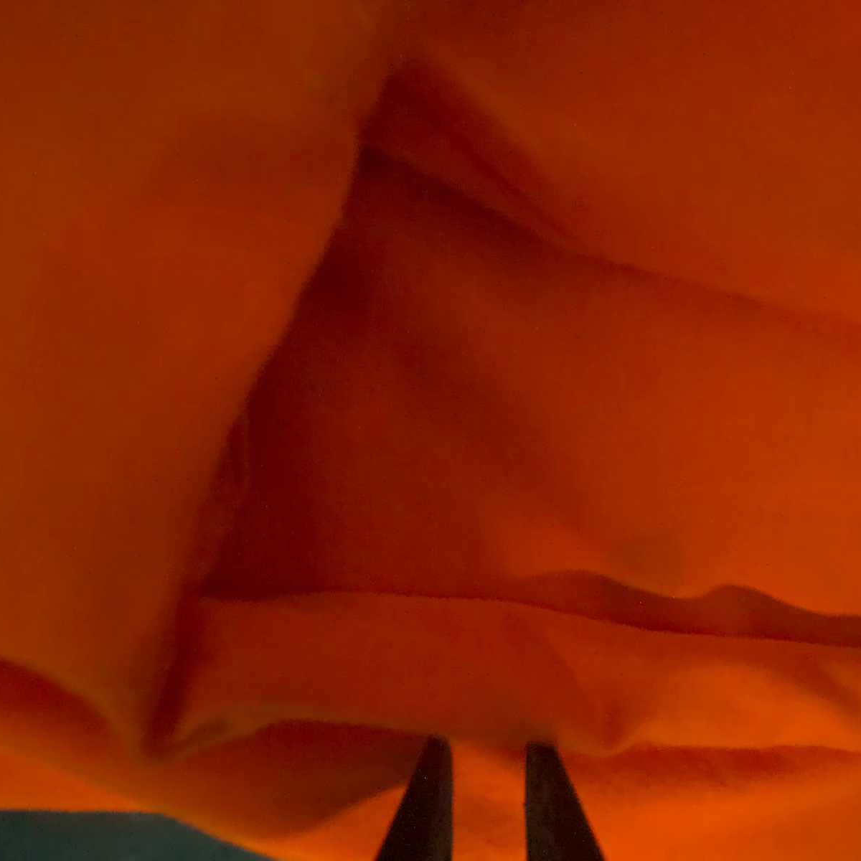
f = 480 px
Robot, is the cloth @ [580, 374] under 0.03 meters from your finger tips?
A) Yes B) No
B
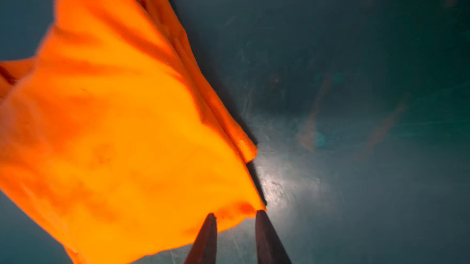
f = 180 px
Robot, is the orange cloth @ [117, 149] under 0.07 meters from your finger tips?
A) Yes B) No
B
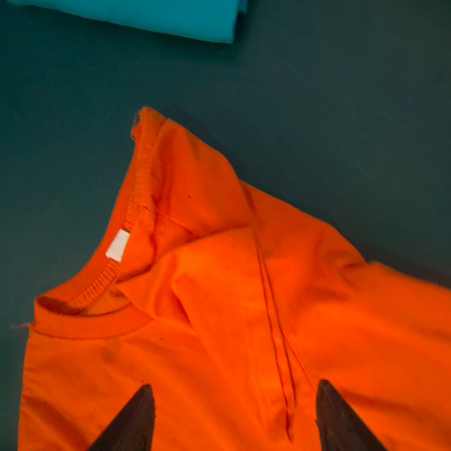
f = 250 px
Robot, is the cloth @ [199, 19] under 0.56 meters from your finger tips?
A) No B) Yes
B
